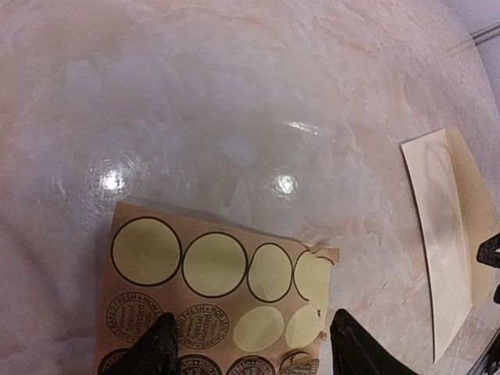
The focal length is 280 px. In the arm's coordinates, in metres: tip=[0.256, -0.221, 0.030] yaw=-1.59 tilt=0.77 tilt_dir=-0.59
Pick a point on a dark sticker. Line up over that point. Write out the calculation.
Dark sticker: pixel (204, 323)
Going straight down, the gripper lands at: (233, 312)
Gap right in the image ≈ -0.014 m
Gap up in the image ≈ -0.004 m
Image right, in the arm's axes = (cos(yaw), sin(yaw)) = (cos(-1.59), sin(-1.59)) = (-0.019, -1.000)
Image up, in the arm's axes = (-sin(yaw), cos(yaw)) = (1.000, -0.019)
Move = gap right × image right + gap up × image up = -0.014 × (-0.019, -1.000) + (-0.004) × (1.000, -0.019) = (-0.004, 0.014) m
Target = tip + move = (0.256, -0.221) + (-0.004, 0.014) = (0.252, -0.207) m
Length of the move = √((-0.004)² + 0.014²) = 0.015 m
Lined up before moving (within 0.02 m)? 0.015 < 0.02, so yes
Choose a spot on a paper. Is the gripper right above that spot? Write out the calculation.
Paper: pixel (457, 212)
Going straight down, the gripper lands at: (233, 312)
Gap right in the image ≈ 0.249 m
Gap up in the image ≈ 0.043 m
Image right, in the arm's axes = (cos(yaw), sin(yaw)) = (cos(-1.59), sin(-1.59)) = (-0.019, -1.000)
Image up, in the arm's axes = (-sin(yaw), cos(yaw)) = (1.000, -0.019)
Move = gap right × image right + gap up × image up = 0.249 × (-0.019, -1.000) + 0.043 × (1.000, -0.019) = (0.038, -0.250) m
Target = tip + move = (0.256, -0.221) + (0.038, -0.250) = (0.294, -0.471) m
Length of the move = √(0.038² + (-0.250)²) = 0.253 m
Lined up (within 0.02 m)? 0.253 ≥ 0.02, so no
